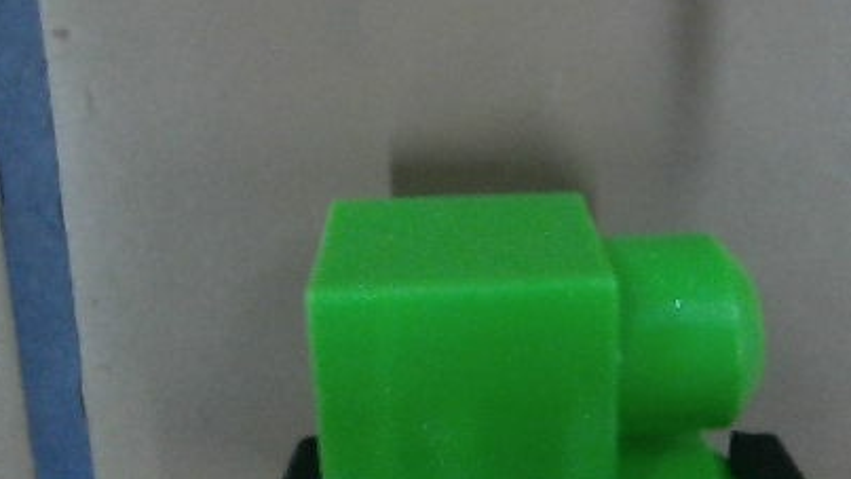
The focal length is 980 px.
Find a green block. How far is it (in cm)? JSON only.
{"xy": [514, 458], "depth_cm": 12.3}
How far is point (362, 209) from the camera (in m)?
0.139
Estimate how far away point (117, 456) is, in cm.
17.1
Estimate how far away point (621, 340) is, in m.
0.127
